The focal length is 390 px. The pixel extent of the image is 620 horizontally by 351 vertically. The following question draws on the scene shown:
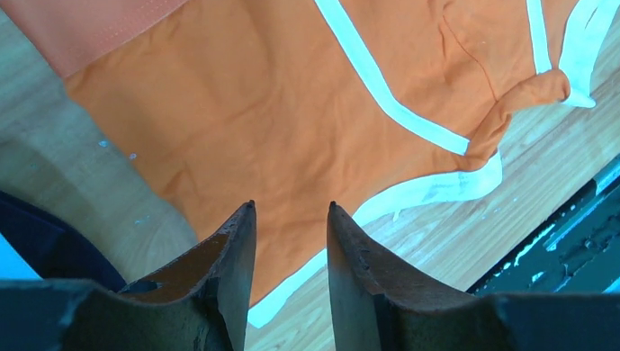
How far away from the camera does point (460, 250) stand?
275mm

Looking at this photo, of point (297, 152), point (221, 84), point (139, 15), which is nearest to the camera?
point (139, 15)

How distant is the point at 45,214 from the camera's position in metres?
0.159

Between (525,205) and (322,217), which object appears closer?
(322,217)

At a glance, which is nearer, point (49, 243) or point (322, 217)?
point (49, 243)

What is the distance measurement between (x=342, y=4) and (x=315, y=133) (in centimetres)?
6.3

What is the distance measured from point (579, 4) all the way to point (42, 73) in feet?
0.956

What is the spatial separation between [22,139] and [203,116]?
72 mm

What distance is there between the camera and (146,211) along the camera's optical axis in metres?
0.179

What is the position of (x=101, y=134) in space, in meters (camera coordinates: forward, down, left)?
(0.161, -0.017, 0.089)

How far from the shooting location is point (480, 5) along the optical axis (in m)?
0.213

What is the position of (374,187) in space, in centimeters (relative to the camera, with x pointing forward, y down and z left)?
(22.6, 0.7, -3.7)

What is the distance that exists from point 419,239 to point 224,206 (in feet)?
0.434

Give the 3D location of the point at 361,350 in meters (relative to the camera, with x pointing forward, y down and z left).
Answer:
(0.071, 0.031, -0.009)

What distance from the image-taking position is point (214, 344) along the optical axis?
0.203ft

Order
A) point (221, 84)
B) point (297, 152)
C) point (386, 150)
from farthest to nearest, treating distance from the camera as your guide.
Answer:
point (386, 150) → point (297, 152) → point (221, 84)

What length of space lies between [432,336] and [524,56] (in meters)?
0.236

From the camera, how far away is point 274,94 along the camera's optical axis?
0.184 m

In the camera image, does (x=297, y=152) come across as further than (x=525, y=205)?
No

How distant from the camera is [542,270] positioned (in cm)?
32.2

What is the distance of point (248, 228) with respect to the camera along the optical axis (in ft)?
0.398

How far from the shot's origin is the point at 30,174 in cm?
15.5

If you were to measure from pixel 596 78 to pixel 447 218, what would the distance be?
0.468ft
